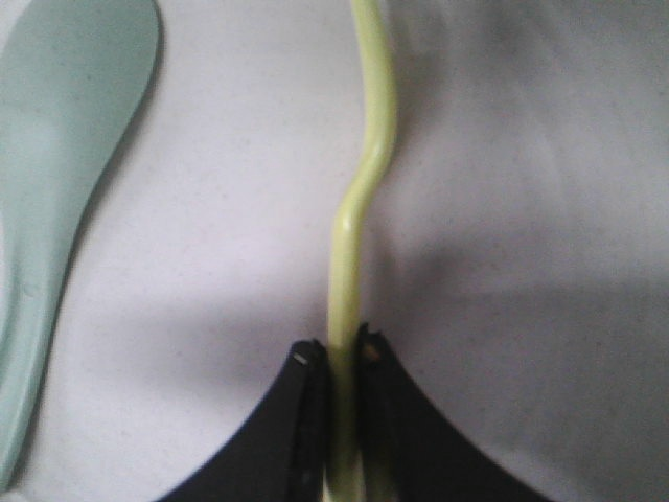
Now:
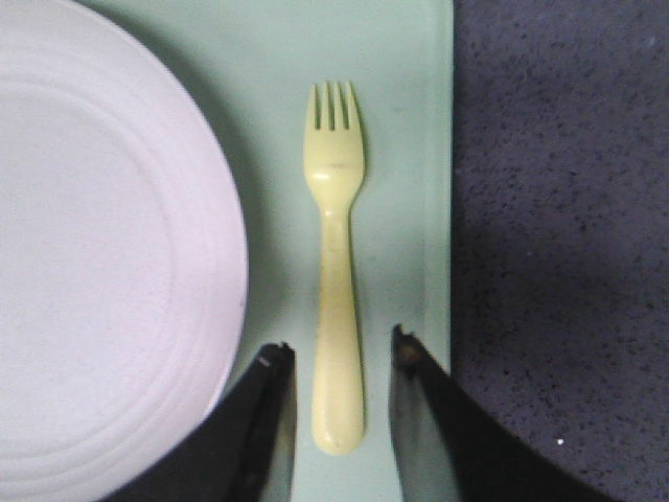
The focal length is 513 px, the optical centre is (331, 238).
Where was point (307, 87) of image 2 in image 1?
out of view
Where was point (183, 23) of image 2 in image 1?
out of view
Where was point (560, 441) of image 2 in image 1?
out of view
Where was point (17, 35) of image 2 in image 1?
out of view
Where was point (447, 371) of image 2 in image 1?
on the gripper
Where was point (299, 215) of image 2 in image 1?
out of view
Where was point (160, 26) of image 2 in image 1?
out of view
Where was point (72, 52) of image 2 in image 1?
out of view
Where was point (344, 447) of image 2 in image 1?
out of view
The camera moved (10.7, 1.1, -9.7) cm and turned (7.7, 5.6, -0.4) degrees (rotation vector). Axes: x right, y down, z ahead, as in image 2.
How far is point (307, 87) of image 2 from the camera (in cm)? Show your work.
Same point in image 1: out of view, so can't triangulate
Estimated depth ≈ 22.4 cm
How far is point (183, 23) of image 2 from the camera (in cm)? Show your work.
Same point in image 1: out of view, so can't triangulate
Estimated depth ≈ 22.6 cm
